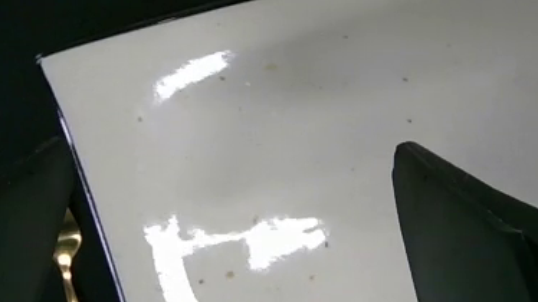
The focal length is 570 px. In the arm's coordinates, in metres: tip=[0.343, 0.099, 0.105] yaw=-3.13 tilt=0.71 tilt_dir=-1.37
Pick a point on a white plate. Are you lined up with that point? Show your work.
White plate: at (236, 130)
Spot straight below the gripper: (268, 98)
Gap right in the picture ~ -0.013 m
Gap up in the picture ~ -0.014 m
Picture right, in the arm's axes = (cos(yaw), sin(yaw)) = (cos(-3.13), sin(-3.13)) = (-1.000, -0.012)
Picture up, in the arm's axes = (-sin(yaw), cos(yaw)) = (0.012, -1.000)
Move = gap right * picture right + gap up * picture up = -0.013 * (-1.000, -0.012) + (-0.014) * (0.012, -1.000) = (0.013, 0.014) m
New position = tip + move = (0.343, 0.099) + (0.013, 0.014) = (0.356, 0.113) m
Length of the move = sqrt(0.013**2 + 0.014**2) = 0.019 m
Lined up (within 0.02 m)? 0.019 < 0.02, so yes
